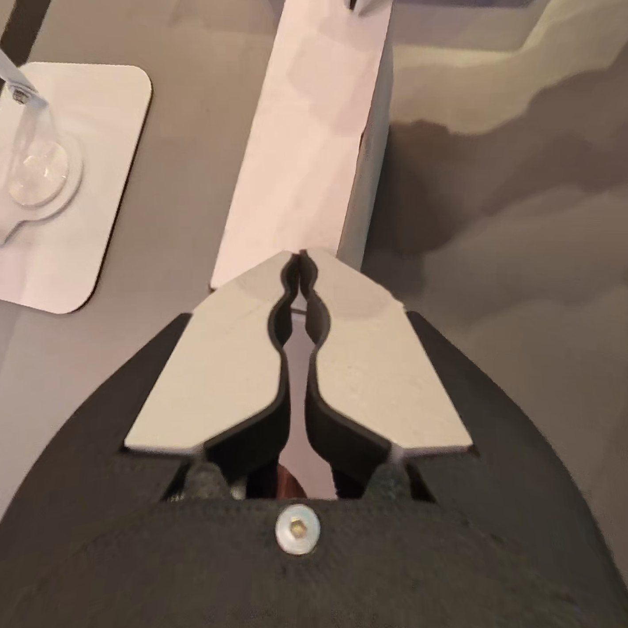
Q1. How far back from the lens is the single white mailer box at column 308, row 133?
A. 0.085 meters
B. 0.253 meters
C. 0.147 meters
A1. C

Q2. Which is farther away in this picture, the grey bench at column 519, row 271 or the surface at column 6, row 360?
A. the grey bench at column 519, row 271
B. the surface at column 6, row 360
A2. B

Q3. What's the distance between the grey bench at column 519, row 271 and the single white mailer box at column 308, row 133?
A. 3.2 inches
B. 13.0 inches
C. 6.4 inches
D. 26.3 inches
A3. C

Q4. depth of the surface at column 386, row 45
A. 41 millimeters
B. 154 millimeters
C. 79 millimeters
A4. B

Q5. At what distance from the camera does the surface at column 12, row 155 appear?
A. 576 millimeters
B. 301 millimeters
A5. B

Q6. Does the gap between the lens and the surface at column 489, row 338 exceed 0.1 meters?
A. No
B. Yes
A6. B

